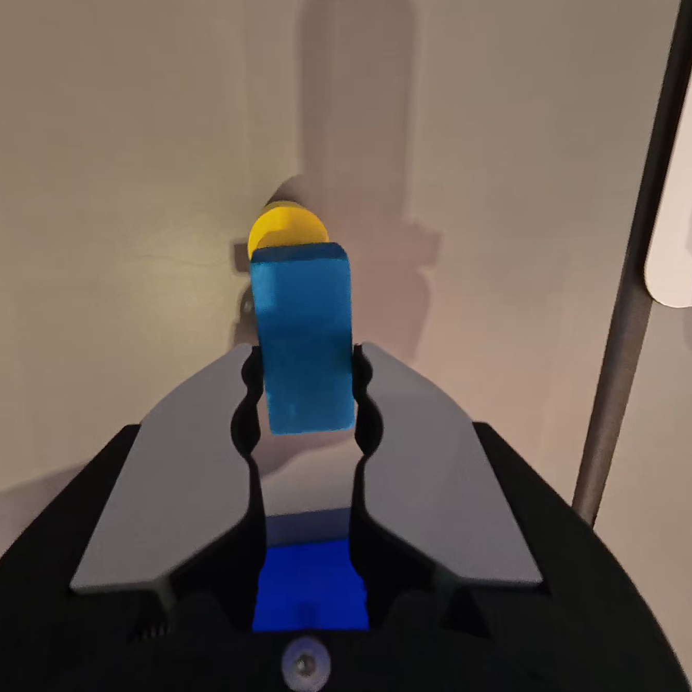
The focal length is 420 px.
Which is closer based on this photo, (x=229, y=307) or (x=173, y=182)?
(x=173, y=182)

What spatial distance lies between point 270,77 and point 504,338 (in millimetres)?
180

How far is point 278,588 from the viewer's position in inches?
9.40

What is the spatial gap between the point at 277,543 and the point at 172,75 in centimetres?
27.0

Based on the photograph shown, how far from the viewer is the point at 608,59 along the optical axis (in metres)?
0.213

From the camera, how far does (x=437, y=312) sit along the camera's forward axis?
24.0 cm

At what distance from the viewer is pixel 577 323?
259mm

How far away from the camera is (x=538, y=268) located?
24.2 centimetres

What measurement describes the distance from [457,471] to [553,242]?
0.196 metres

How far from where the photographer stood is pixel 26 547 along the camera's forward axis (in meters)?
0.062

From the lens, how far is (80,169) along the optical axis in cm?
18.4

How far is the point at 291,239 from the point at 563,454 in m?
0.245

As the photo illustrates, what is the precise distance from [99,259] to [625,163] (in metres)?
0.268

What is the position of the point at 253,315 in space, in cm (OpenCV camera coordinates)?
(-5.1, -1.5, 22.1)

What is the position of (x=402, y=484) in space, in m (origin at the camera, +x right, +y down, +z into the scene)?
(0.010, 0.027, 0.079)

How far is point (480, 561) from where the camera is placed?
66 millimetres

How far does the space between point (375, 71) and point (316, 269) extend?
12.3 centimetres

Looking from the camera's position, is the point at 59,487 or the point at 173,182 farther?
the point at 59,487

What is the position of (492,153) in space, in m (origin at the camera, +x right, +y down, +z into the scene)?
(0.070, -0.092, 0.217)

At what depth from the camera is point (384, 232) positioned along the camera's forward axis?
0.220 meters
